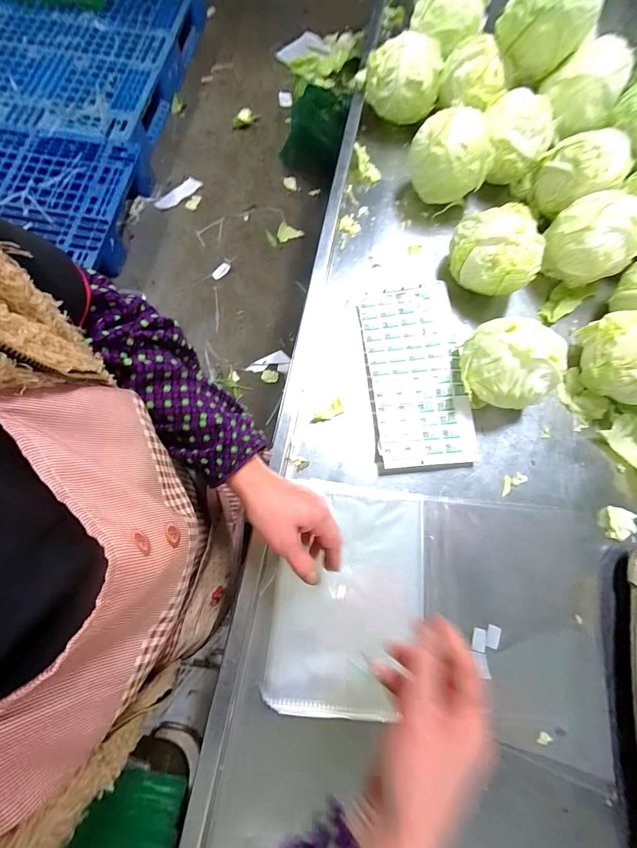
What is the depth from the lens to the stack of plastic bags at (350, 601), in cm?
41.5
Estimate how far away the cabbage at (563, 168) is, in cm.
54.1
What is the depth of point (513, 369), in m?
0.391
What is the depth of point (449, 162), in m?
0.492
